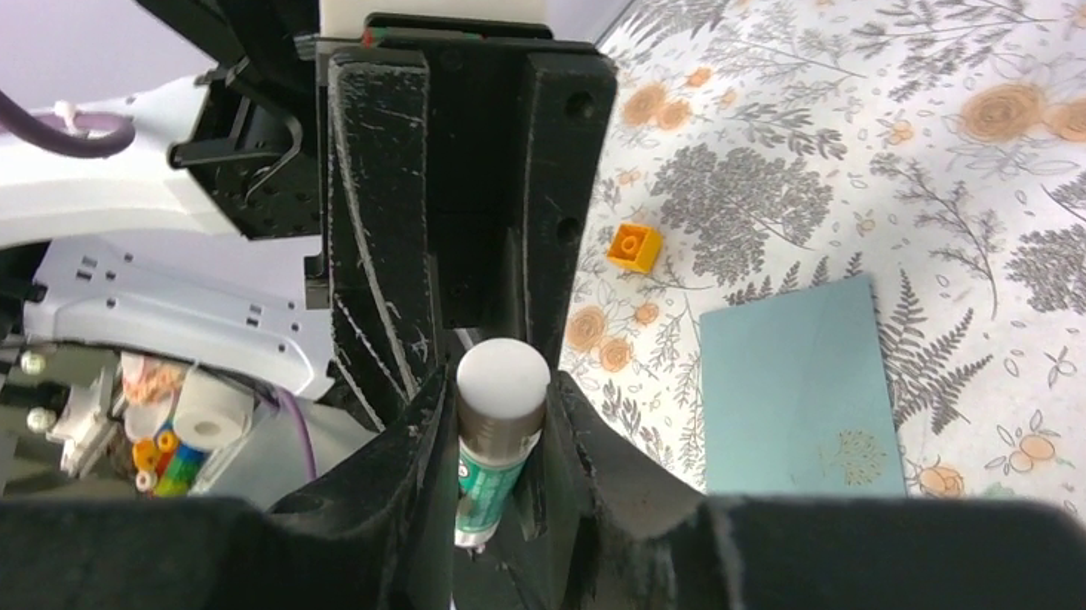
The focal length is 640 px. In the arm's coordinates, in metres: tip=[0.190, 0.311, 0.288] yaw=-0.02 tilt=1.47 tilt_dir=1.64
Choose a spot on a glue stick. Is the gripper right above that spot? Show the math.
Glue stick: at (502, 371)
Spot straight below the gripper: (878, 556)
Gap right in the image ≈ 0.011 m (as if seen from straight overhead; perspective puts the point's pixel left of the landing spot)
Gap up in the image ≈ -0.005 m (as if seen from straight overhead; perspective puts the point's pixel above the landing spot)
Image right, in the arm's axes = (cos(yaw), sin(yaw)) = (cos(-0.02), sin(-0.02)) = (1.000, -0.020)
Image up, in the arm's axes = (-sin(yaw), cos(yaw)) = (0.020, 1.000)
Move = gap right × image right + gap up × image up = 0.011 × (1.000, -0.020) + (-0.005) × (0.020, 1.000) = (0.011, -0.005) m
New position = tip + move = (0.190, 0.311) + (0.011, -0.005) = (0.201, 0.306) m
Distance to move = √(0.011² + (-0.005)²) = 0.012 m
Lined up (within 0.02 m)? 0.012 < 0.02, so yes
